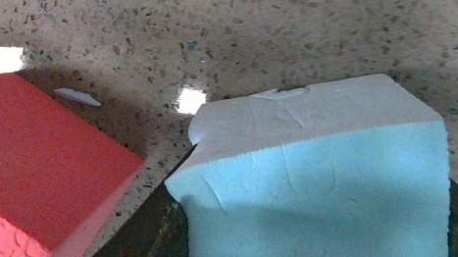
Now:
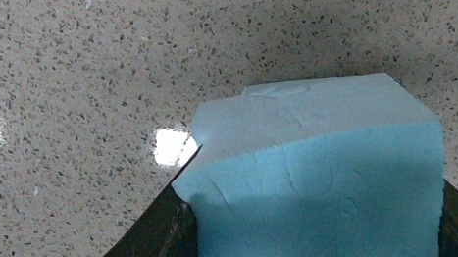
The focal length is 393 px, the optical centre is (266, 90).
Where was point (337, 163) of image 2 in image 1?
moved
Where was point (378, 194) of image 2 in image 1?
moved
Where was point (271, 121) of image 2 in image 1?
moved
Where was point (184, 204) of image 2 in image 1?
on the gripper
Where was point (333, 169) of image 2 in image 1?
moved
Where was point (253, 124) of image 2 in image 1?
moved
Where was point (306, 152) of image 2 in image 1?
moved
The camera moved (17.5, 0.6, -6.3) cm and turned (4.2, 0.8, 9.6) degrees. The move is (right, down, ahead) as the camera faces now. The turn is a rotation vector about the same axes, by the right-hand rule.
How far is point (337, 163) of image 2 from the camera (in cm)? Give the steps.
Same point in image 1: it moved, so can't triangulate
Depth by eye ≈ 7.7 cm
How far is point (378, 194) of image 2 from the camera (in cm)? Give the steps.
Same point in image 1: it moved, so can't triangulate
Depth by eye ≈ 7.7 cm
